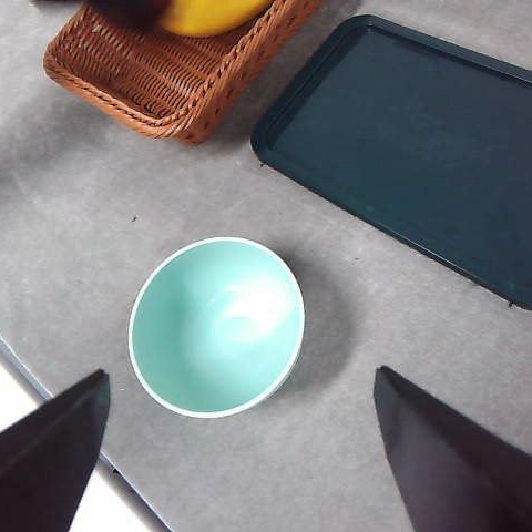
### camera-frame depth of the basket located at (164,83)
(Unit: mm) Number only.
482

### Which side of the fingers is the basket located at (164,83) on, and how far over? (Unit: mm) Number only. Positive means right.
-74

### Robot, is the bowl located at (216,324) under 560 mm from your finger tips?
Yes

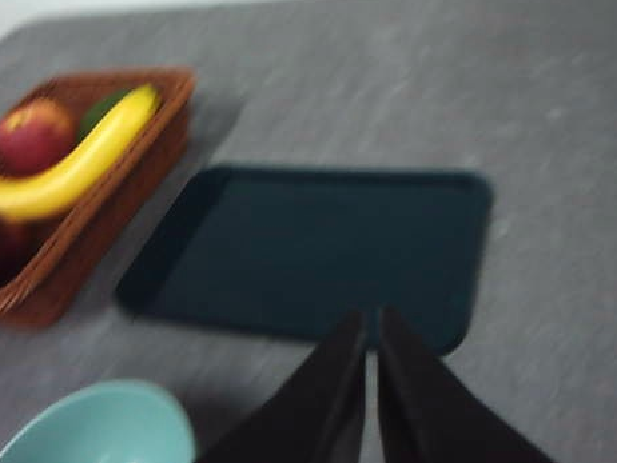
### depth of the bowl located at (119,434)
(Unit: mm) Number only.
346

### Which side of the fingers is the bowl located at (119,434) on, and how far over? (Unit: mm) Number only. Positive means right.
-143

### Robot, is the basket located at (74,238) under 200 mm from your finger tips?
No

